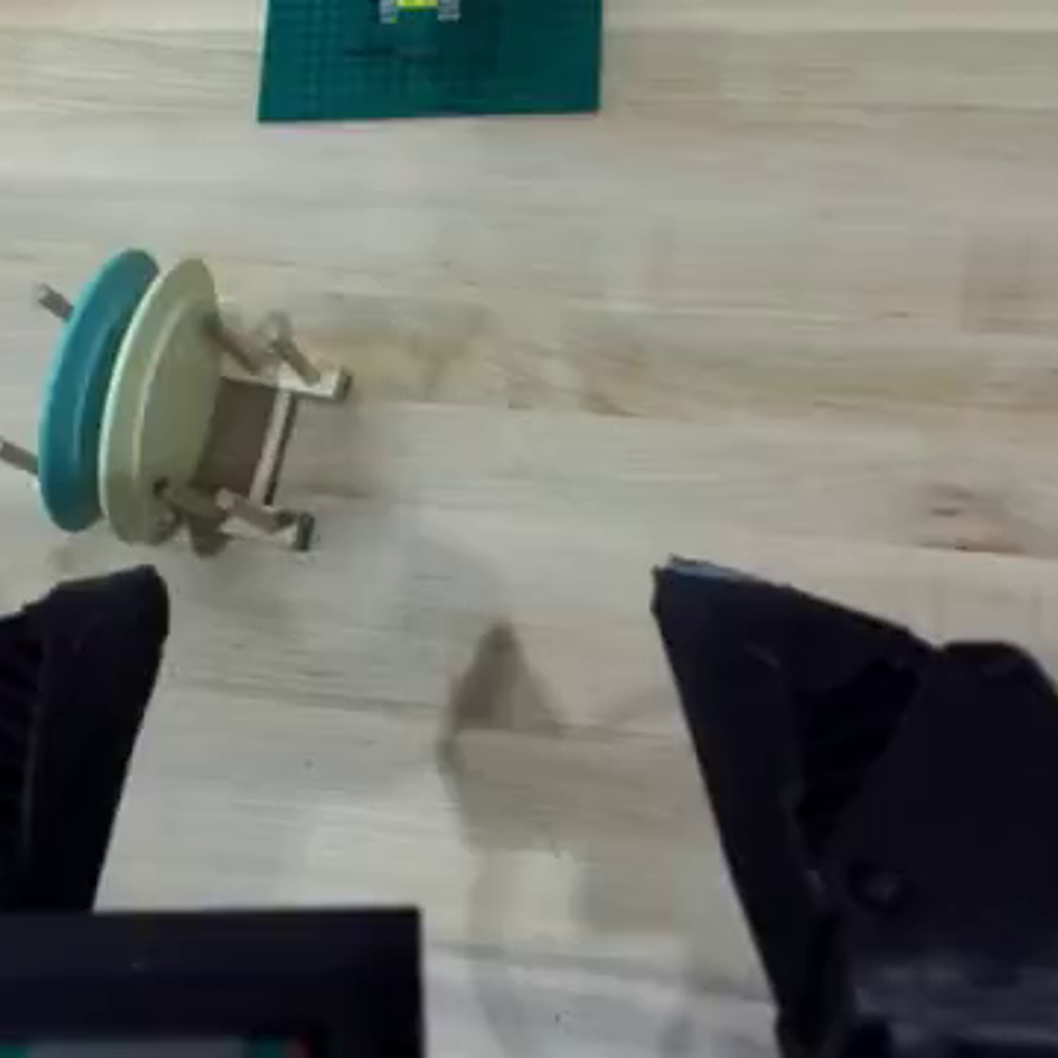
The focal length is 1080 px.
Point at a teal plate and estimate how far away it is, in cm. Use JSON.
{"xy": [113, 295], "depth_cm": 39.2}
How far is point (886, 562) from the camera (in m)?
0.429
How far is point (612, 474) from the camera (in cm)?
45.5
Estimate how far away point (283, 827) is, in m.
0.452
